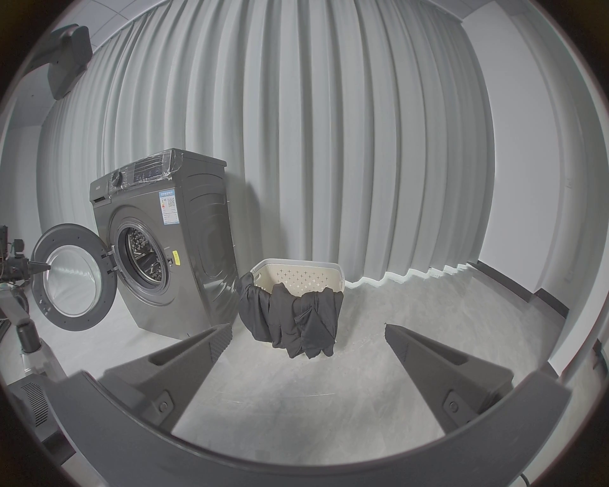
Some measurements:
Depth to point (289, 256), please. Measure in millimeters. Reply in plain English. I'd estimate 1127 millimeters.
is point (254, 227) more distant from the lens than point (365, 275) no
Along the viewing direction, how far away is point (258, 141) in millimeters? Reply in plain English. Looks like 819 millimeters.
